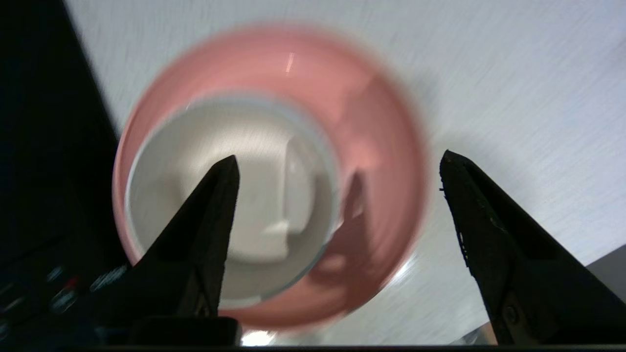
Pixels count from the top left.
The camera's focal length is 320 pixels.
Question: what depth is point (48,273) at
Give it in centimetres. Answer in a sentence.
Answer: Looking through the camera, point (48,273) is about 23.1 centimetres away.

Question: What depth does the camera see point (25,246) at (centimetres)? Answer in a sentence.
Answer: Point (25,246) is at a depth of 23.8 centimetres.

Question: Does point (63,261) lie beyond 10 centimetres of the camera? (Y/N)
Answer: Y

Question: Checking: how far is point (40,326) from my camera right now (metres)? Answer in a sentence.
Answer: The distance between the lens and point (40,326) is 0.224 metres.

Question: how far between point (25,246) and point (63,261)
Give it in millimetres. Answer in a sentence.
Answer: The vector from point (25,246) to point (63,261) has a length of 37 millimetres.

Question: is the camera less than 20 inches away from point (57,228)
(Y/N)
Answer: Y

